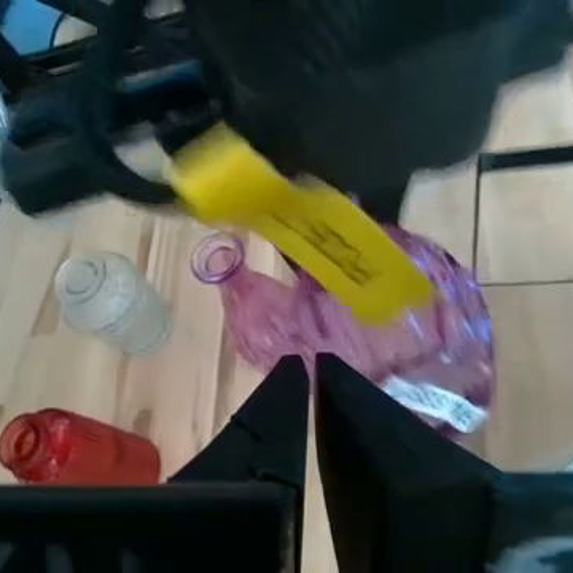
distance left right from fingers to the pink vase located at [261, 328]? Best guess: 0.9 cm to the left.
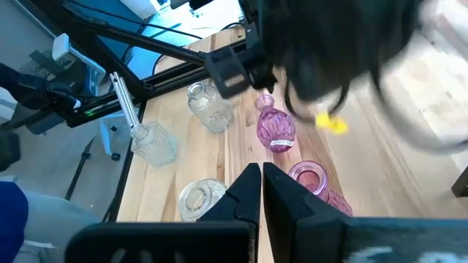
distance left right from fingers to the ribbed pink vase located at [275, 124]? Best guess: 4.5 cm to the right.
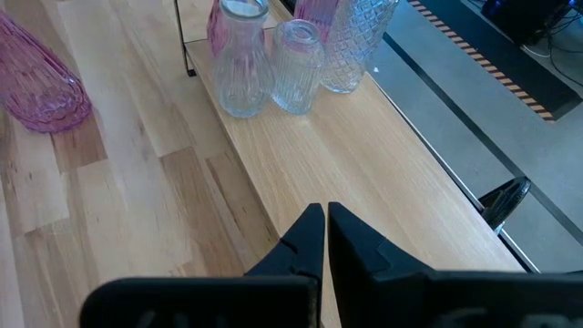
distance left right from fingers to the pink vase located at [43, 96]? Best guess: 25.6 cm to the left.
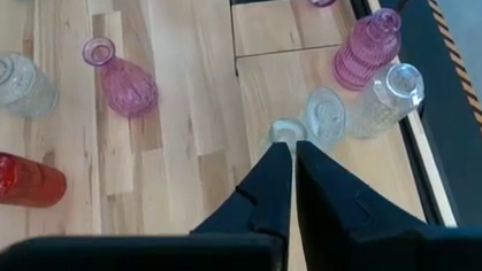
distance left right from fingers to the ribbed pink vase located at [368, 51]? Best guess: 11.4 cm to the right.
